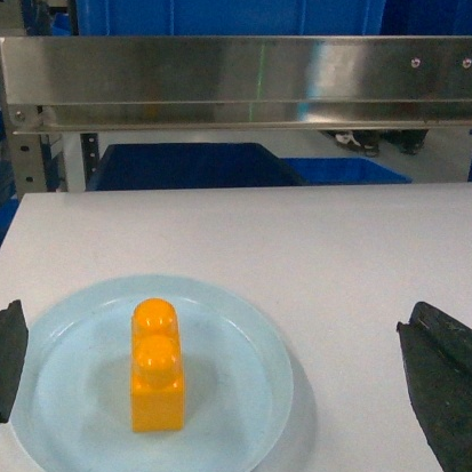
- gripper aperture needed for the orange-yellow block at x=158, y=378? Give it in m. Reply in plain English.
- The estimated width of the orange-yellow block at x=158, y=378 is 0.028 metres.
- Please tell me the depth of the light blue plate at x=69, y=418 as seen from the camera. Give it in m. Reply in plain English.
- Judging by eye, the light blue plate at x=69, y=418 is 0.278 metres from the camera.
- Before I go further, how long is the orange-yellow block at x=158, y=378? Give it in m. Reply in plain English.
- The physical length of the orange-yellow block at x=158, y=378 comes to roughly 0.075 metres.
- What is the depth value of the orange-yellow block at x=158, y=378? Give it in m. Reply in plain English.
- The distance from the camera to the orange-yellow block at x=158, y=378 is 0.250 metres.
